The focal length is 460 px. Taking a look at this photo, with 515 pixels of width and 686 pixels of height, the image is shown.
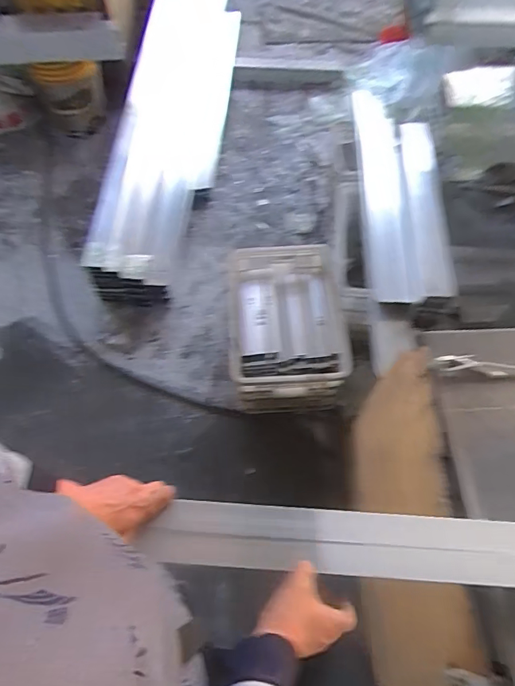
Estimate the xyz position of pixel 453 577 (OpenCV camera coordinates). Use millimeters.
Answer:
(254, 303, 589)

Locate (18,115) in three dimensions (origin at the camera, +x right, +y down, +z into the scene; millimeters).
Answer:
(-1104, -1051, 2106)

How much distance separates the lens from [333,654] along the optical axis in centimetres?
113.9

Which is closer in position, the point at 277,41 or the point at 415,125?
the point at 415,125

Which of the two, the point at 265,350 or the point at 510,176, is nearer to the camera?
the point at 265,350

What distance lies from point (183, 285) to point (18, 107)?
122.0 cm

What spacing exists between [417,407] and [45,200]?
1.834m

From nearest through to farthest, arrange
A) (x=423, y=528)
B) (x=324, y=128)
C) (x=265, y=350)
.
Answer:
1. (x=423, y=528)
2. (x=265, y=350)
3. (x=324, y=128)

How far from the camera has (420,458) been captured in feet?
2.490

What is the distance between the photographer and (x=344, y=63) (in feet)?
7.785

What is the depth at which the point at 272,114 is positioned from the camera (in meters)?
2.197

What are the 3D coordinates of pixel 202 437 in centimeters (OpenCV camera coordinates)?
(-17.8, 30.8, 147.9)

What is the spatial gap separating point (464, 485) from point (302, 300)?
0.915m

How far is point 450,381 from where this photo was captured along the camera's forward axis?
0.769 m

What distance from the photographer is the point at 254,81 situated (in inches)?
89.13

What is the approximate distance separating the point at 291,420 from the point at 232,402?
0.203 meters

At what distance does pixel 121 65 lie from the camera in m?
2.002

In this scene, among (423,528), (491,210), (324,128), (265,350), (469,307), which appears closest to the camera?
(423,528)

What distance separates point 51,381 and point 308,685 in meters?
1.186

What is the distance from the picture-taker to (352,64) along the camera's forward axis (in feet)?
7.933

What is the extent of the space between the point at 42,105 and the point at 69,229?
0.654 meters

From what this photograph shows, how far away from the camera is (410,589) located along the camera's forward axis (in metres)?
1.056

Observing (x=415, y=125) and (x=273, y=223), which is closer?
(x=415, y=125)
